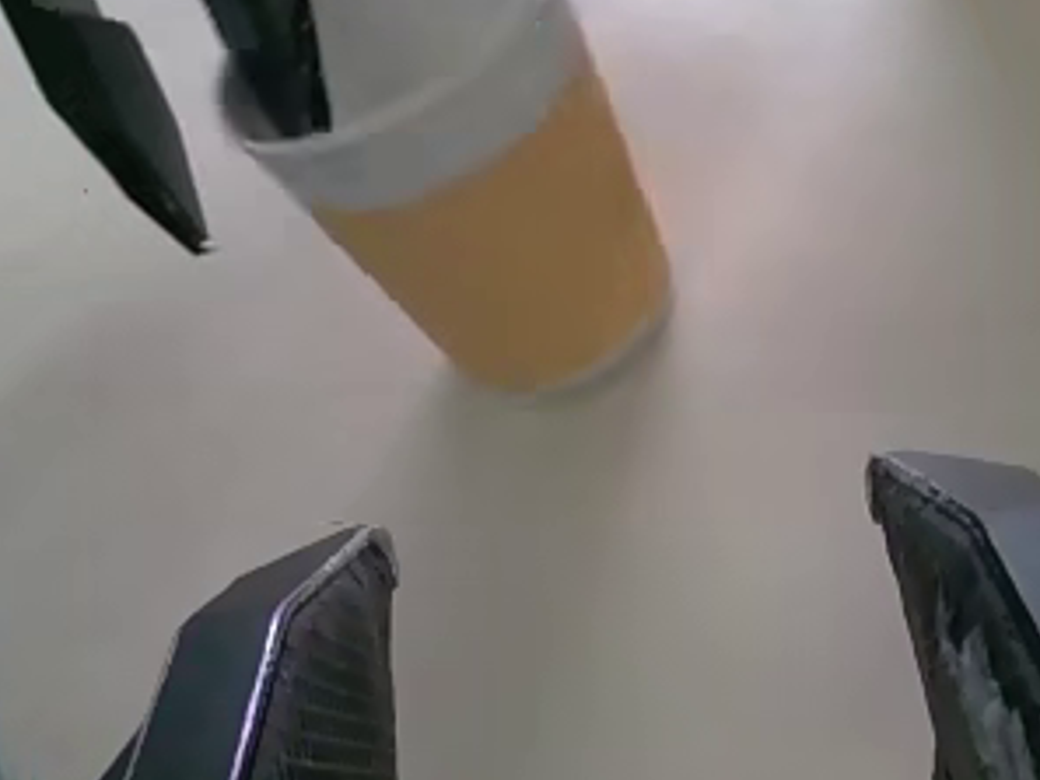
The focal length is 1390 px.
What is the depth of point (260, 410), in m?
0.353
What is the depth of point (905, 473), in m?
0.092
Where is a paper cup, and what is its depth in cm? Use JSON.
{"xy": [470, 173], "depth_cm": 26.5}
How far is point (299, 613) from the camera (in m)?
0.083
